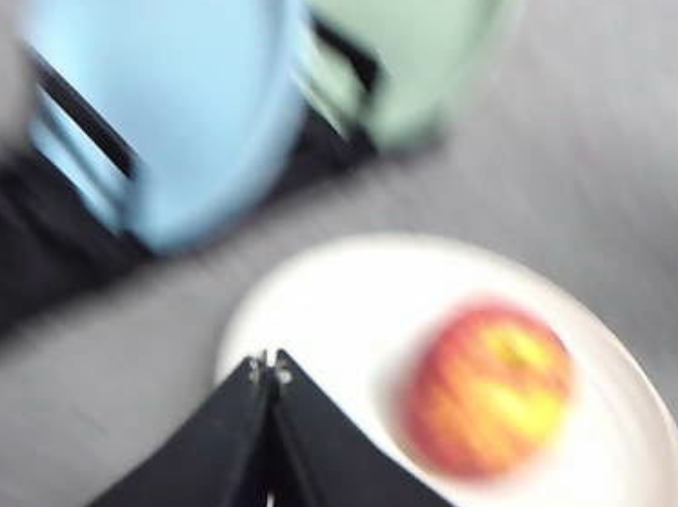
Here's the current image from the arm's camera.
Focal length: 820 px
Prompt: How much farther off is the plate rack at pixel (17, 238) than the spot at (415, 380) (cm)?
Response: 6.5

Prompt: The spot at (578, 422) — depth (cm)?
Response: 41.2

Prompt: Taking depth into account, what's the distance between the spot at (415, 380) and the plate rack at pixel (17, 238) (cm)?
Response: 22.5

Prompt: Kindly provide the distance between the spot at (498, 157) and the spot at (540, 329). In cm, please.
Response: 23.6

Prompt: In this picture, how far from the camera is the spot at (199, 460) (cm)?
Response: 9.3

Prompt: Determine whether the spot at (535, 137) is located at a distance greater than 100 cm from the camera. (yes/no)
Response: No

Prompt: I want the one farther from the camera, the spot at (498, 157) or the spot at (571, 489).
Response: spot at (498, 157)

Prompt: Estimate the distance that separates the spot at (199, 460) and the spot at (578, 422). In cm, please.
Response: 34.9

